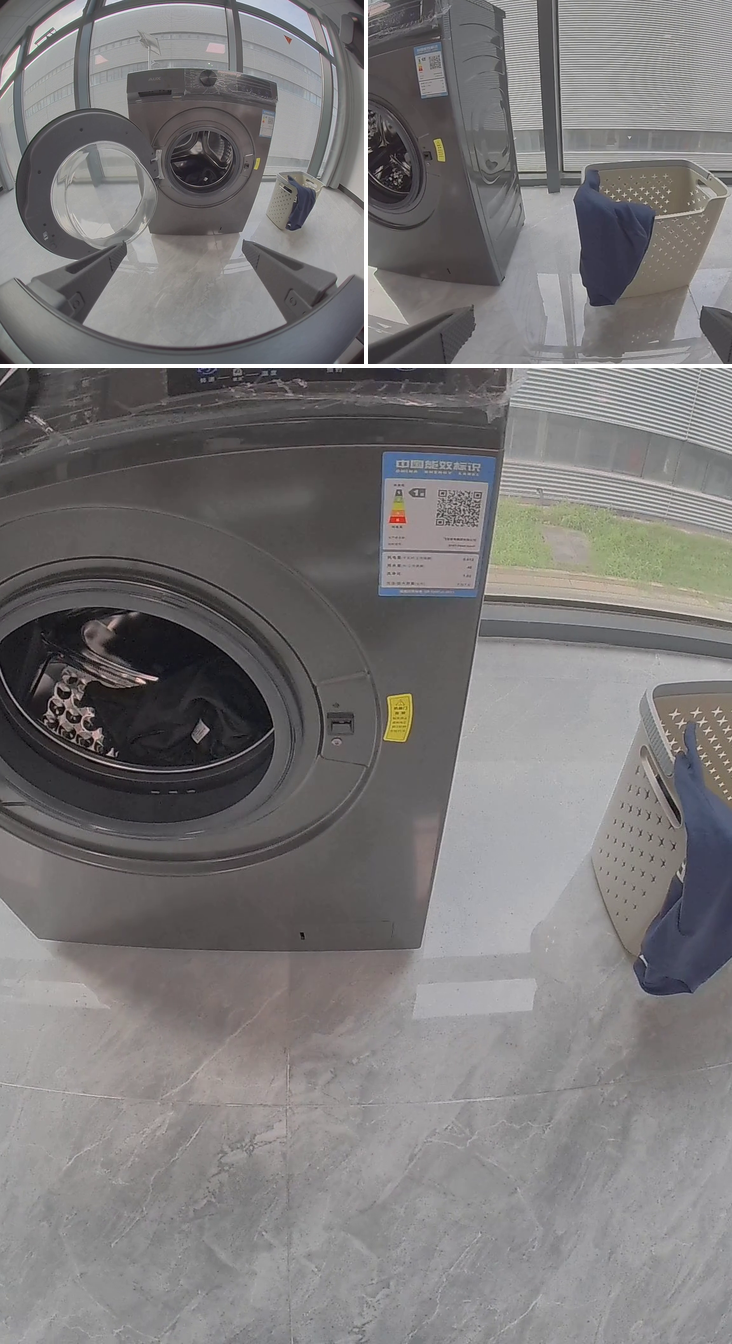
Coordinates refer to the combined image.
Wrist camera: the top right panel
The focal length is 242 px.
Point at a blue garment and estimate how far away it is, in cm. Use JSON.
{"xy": [611, 235], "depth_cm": 50.2}
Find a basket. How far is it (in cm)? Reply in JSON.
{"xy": [678, 222], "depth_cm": 56.1}
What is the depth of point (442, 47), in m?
0.396
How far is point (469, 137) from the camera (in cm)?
53.2
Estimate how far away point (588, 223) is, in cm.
50.9
